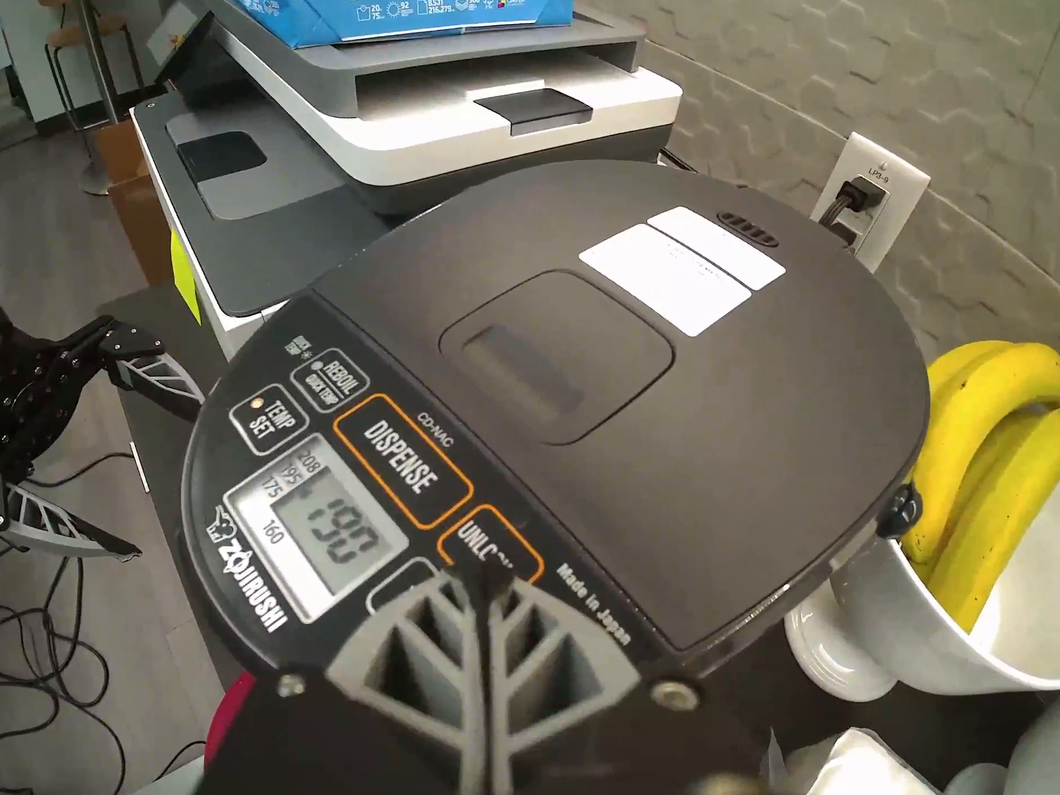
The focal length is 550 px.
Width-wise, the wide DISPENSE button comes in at 1.9 cm.
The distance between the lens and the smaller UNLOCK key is 13.4 cm.
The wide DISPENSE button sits 14.6 cm from the camera.
